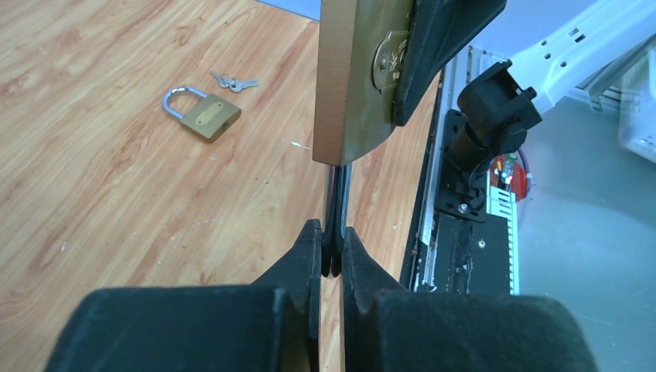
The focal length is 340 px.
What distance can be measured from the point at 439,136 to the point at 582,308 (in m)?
0.290

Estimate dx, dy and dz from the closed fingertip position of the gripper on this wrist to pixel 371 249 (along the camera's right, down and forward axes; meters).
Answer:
(0.046, 0.053, 0.251)

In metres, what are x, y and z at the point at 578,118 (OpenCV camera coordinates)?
(0.447, -0.129, 0.604)

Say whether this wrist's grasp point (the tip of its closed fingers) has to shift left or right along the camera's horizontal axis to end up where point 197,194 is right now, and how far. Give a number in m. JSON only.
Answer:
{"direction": "left", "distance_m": 0.163}

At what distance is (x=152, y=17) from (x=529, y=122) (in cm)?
59.1

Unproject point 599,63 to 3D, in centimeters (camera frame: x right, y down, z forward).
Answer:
(26.7, -12.6, 33.2)

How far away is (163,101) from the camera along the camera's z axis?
0.455 metres

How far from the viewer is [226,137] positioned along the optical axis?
449mm

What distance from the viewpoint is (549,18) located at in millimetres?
590

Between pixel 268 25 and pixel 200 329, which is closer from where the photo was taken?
pixel 200 329

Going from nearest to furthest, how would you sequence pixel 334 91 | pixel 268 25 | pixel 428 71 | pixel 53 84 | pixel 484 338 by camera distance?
1. pixel 484 338
2. pixel 334 91
3. pixel 428 71
4. pixel 53 84
5. pixel 268 25

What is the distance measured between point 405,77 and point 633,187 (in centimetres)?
63.6

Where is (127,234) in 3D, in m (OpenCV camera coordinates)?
(-0.225, 0.049, 0.360)

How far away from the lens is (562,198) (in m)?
0.495

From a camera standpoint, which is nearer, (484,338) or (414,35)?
(484,338)

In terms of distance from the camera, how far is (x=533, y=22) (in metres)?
0.604

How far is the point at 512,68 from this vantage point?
14.41 inches

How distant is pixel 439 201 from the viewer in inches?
17.59

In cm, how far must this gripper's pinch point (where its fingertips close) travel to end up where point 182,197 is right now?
30.3

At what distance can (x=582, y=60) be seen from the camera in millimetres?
330

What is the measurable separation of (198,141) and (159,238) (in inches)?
5.46

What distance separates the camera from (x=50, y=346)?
297 millimetres

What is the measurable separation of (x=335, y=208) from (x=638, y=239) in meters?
0.580

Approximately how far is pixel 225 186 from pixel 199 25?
323mm

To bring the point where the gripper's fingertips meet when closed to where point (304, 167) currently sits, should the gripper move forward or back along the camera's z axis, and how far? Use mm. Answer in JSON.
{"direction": "forward", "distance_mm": 297}

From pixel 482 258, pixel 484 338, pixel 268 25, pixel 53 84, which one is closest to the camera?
pixel 484 338

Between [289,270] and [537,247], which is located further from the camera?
[537,247]
